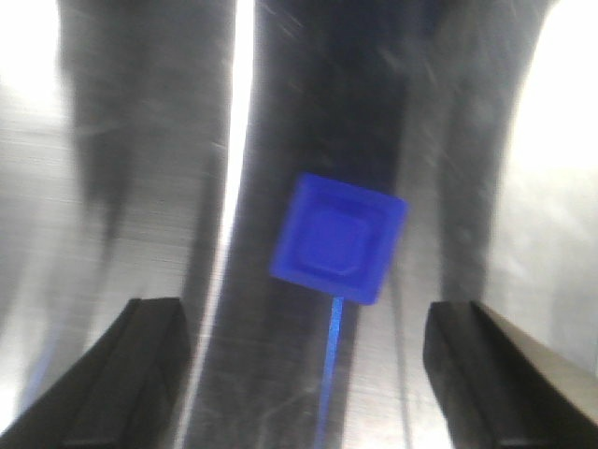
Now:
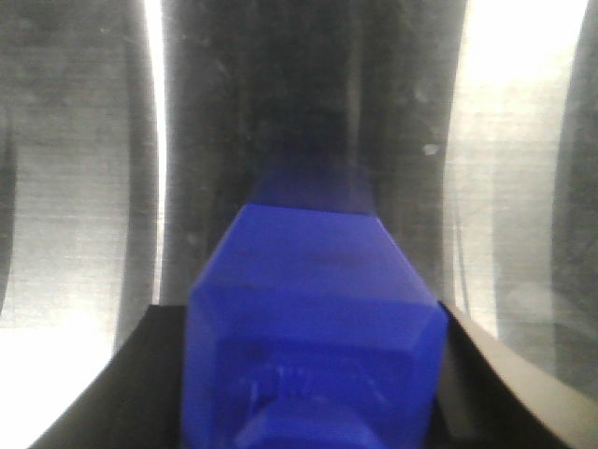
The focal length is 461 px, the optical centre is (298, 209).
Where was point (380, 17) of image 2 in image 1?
[399, 87]
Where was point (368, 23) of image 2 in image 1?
[392, 90]
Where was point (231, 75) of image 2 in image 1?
[316, 112]
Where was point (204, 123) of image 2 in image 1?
[298, 136]
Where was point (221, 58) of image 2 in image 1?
[312, 103]
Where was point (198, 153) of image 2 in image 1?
[293, 152]
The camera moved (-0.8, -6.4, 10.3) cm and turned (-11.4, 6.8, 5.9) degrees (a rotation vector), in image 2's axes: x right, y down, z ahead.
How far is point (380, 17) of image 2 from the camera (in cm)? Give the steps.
In image 1: (399, 87)
Lens distortion: small
Corrected for the turn = (399, 87) rotated by (11.4, -6.8, -5.9) degrees = (330, -23)
Disparity in x = 330 − 380 = -50 px
Pixels from centre = 330 − 298 = 32 px
Depth = (focal length × move right − pixels from centre × move ahead) / disparity = (461 × (-0.8) − 32 × 10.3) / (-50) = (-368.8 − 329.6) / (-50) = -698.4 / (-50) = 14.0 cm
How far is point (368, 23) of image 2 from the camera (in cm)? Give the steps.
In image 1: (392, 90)
Lens distortion: small
Corrected for the turn = (392, 90) rotated by (11.4, -6.8, -5.9) degrees = (323, -19)
Disparity in x = 323 − 368 = -45 px
Pixels from centre = 323 − 298 = 25 px
Depth = (focal length × move right − pixels from centre × move ahead) / disparity = (461 × (-0.8) − 25 × 10.3) / (-45) = (-368.8 − 257.5) / (-45) = -626.3 / (-45) = 13.9 cm
